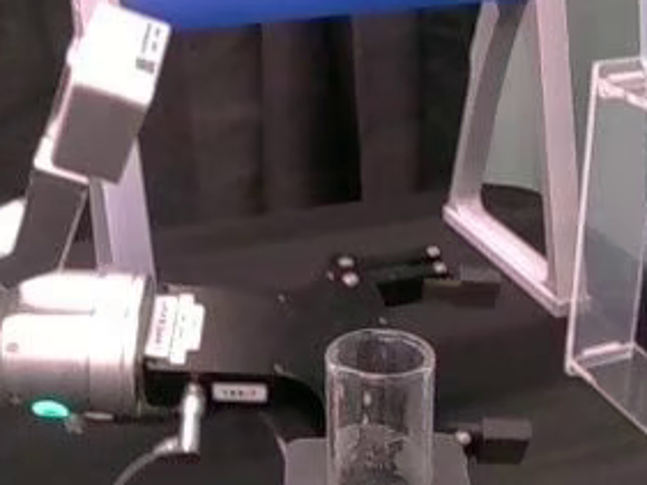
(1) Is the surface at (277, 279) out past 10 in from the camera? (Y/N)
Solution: Y
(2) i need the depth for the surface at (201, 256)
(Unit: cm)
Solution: 72.7
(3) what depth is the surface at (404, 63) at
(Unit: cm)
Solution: 92.6
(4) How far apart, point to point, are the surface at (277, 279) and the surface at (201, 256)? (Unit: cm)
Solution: 7.4
